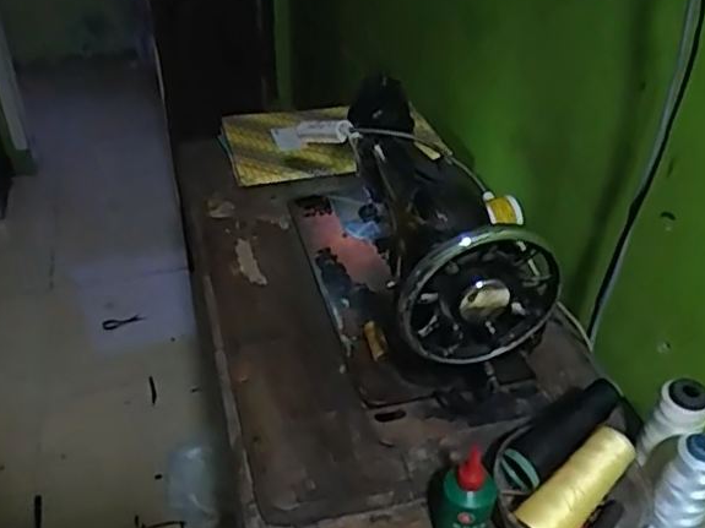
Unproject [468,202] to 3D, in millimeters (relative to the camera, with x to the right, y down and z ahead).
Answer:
(100, -53, 652)

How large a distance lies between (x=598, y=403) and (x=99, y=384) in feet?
4.415

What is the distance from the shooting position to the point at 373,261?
0.885 meters

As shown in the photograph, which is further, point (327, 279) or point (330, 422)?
point (327, 279)

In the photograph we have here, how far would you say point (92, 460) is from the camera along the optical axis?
1566 millimetres

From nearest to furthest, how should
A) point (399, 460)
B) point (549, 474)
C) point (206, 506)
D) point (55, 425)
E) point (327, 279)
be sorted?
point (549, 474)
point (399, 460)
point (327, 279)
point (206, 506)
point (55, 425)

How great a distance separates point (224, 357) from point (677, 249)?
0.454 meters

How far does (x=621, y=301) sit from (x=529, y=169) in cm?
26.9

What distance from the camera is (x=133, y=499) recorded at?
1465 mm

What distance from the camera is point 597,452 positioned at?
61.0 cm

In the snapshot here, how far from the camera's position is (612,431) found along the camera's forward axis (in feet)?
2.034

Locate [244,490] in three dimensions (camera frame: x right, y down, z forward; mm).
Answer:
(-95, 200, 666)

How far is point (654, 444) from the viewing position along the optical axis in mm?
634

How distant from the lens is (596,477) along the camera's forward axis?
1.973 ft

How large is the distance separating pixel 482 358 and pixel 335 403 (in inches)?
5.80

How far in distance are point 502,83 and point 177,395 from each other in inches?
39.33

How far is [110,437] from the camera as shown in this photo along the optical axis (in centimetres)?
162.0

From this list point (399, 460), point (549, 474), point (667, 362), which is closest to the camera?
point (549, 474)

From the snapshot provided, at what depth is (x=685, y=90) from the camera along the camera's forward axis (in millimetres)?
625

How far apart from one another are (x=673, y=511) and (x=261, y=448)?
0.342 meters

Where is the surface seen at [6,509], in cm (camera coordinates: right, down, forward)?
(-67.9, 48.2, 147.1)

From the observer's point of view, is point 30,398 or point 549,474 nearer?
point 549,474

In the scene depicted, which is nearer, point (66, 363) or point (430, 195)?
point (430, 195)
